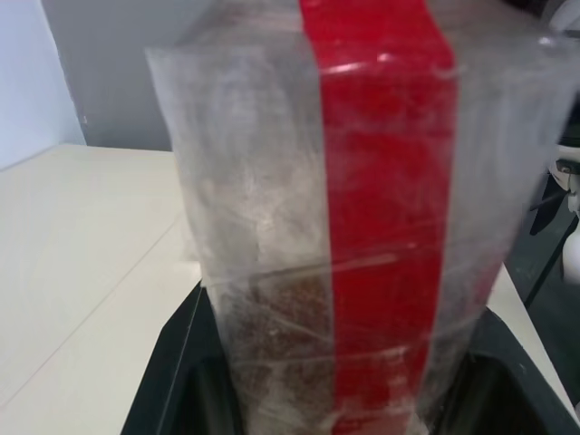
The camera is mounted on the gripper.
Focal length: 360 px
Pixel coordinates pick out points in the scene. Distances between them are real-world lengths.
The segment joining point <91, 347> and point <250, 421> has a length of 289 mm.
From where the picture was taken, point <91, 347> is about 296 mm away.
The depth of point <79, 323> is 318 mm.
